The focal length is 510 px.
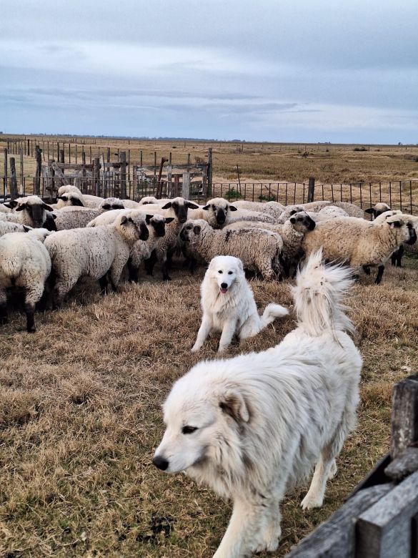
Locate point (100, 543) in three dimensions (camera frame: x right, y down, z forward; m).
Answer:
(-0.71, 1.74, 3.37)

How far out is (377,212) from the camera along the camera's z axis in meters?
13.2

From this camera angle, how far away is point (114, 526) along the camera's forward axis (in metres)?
3.50

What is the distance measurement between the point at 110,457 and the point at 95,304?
4.25 m

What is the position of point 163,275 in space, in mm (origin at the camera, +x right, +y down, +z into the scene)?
(-982, -69, 11000)

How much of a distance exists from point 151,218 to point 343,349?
7467 mm

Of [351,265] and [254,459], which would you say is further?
[351,265]

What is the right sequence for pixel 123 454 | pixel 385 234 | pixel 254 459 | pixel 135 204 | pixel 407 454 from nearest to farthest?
pixel 407 454 → pixel 254 459 → pixel 123 454 → pixel 385 234 → pixel 135 204

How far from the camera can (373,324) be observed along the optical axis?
23.6 ft

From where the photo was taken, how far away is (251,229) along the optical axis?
1048cm

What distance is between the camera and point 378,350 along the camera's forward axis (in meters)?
6.56

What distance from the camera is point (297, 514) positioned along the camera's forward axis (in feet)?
11.9

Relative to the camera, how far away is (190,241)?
10820 mm

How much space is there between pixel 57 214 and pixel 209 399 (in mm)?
9079

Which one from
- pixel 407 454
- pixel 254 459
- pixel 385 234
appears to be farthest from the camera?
pixel 385 234

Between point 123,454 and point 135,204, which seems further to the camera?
point 135,204

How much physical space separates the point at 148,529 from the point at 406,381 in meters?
2.29

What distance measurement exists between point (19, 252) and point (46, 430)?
3520 mm

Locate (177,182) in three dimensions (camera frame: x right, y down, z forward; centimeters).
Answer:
(-117, -361, 1909)

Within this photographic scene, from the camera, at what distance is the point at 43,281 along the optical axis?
770cm

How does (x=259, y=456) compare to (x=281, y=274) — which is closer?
(x=259, y=456)

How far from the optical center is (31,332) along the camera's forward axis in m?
7.26

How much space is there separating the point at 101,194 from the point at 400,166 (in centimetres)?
3137
